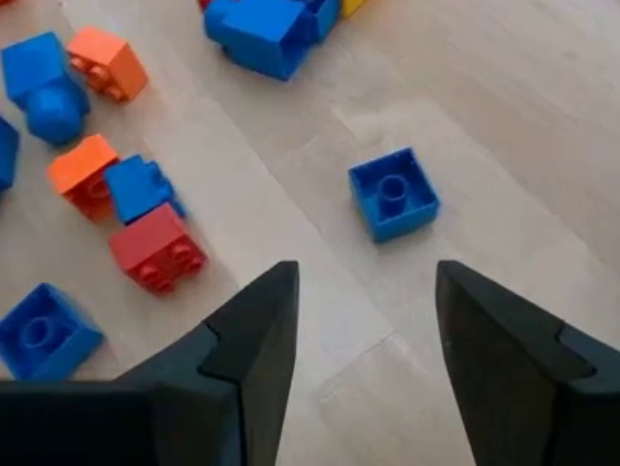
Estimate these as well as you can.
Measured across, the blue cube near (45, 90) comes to 32 mm.
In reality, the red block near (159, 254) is 30 mm wide.
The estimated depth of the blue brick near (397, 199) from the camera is 219 mm.
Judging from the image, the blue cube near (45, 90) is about 64 mm long.
